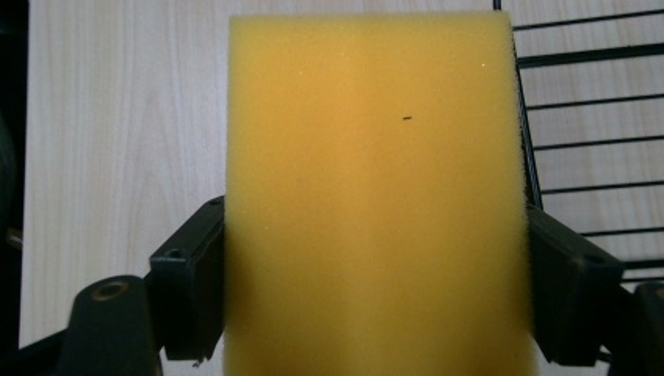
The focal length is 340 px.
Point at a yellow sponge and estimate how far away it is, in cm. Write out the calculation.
Pixel: (376, 267)
Edges: (227, 194), (522, 194)
Size in the image = 522 - 227 = 295 px
Real size ~ 6.0 cm
Distance from the camera = focal length * real size / size in the image = 340 * 6.0 / 295 = 6.9 cm
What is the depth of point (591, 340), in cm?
6.0
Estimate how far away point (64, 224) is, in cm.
17.7
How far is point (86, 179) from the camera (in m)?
0.179
